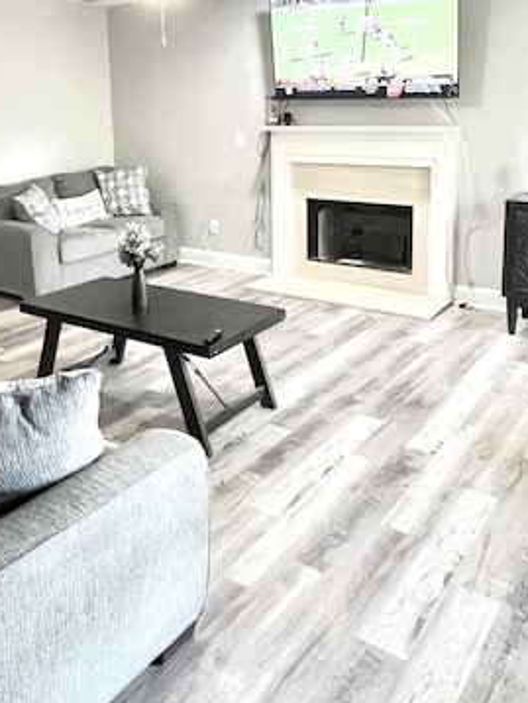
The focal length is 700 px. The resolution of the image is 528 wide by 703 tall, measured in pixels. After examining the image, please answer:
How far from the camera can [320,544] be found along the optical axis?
2646 millimetres

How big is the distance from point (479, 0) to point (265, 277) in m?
2.73

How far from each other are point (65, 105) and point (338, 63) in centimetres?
264

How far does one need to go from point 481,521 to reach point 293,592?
793 millimetres

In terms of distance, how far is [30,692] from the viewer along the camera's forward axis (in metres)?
1.61

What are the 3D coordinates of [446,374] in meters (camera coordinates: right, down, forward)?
(1.00, 0.08, 4.09)

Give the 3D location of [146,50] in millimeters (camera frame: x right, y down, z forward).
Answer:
(-1112, -2847, 6136)

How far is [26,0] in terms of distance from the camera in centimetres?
552

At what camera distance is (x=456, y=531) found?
107 inches

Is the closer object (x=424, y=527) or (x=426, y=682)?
(x=426, y=682)

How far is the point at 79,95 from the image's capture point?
20.4ft

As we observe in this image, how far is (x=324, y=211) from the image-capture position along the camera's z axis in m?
5.77

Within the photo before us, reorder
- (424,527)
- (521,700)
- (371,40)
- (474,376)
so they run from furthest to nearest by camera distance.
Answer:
(371,40) > (474,376) > (424,527) > (521,700)

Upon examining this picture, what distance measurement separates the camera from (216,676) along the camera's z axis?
2116 mm

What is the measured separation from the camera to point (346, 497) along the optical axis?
9.53 ft

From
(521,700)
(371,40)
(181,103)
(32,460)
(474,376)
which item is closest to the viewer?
(32,460)

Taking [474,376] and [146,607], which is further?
[474,376]

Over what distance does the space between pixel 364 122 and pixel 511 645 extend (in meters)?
4.02

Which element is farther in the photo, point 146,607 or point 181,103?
point 181,103

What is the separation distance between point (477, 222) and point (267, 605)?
3.62 m

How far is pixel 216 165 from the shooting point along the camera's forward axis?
6162mm

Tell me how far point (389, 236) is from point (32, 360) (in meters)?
2.90

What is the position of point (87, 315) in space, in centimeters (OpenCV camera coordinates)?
(-88, -21, 346)
